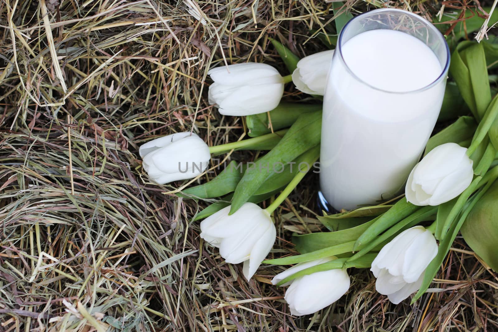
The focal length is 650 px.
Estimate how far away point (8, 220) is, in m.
0.444
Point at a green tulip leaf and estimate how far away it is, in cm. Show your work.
Pixel: (280, 156)
Edge pixels: (230, 210), (321, 115)
Size in pixels = sqrt((321 - 230)^2 + (210 - 115)^2) = 132 px
Real size: about 9.7 cm
Depth = focal length * real size / size in pixels = 650 * 9.7 / 132 = 47.8 cm
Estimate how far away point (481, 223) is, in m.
0.431
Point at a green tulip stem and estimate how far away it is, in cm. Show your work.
Pixel: (245, 142)
Edge pixels: (209, 151), (286, 132)
Size in pixels = sqrt((286 - 209)^2 + (151 - 132)^2) = 79 px
Real size: about 6.1 cm
Depth = focal length * real size / size in pixels = 650 * 6.1 / 79 = 50.2 cm
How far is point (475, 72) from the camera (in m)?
0.470
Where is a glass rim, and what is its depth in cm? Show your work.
Pixel: (410, 14)
Edge pixels: (337, 39), (449, 62)
Size in pixels = sqrt((449 - 337)^2 + (62 - 39)^2) = 114 px
Real size: about 6.8 cm
Depth = focal length * real size / size in pixels = 650 * 6.8 / 114 = 38.8 cm
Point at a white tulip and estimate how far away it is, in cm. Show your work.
Pixel: (404, 263)
Edge pixels: (384, 294), (425, 230)
Size in pixels = sqrt((425 - 384)^2 + (294 - 230)^2) = 76 px
Real size: about 5.0 cm
Depth = focal length * real size / size in pixels = 650 * 5.0 / 76 = 42.8 cm
